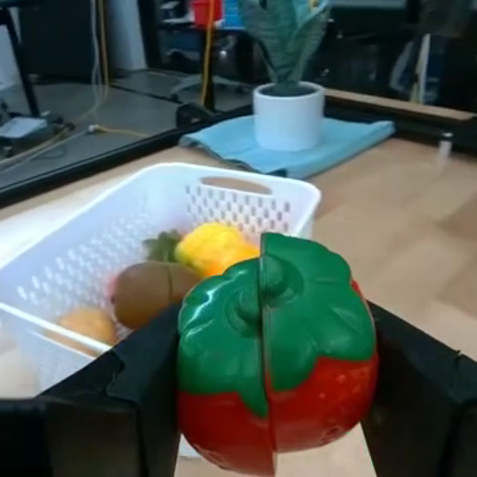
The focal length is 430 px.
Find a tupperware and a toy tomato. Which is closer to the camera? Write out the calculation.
Tupperware: pixel (146, 248), depth ≈ 35.3 cm
Toy tomato: pixel (274, 351), depth ≈ 7.4 cm
Depths: 7.4 < 35.3
Closer: toy tomato
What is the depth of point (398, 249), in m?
0.383
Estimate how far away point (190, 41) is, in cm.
385.5
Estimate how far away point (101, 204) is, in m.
0.310
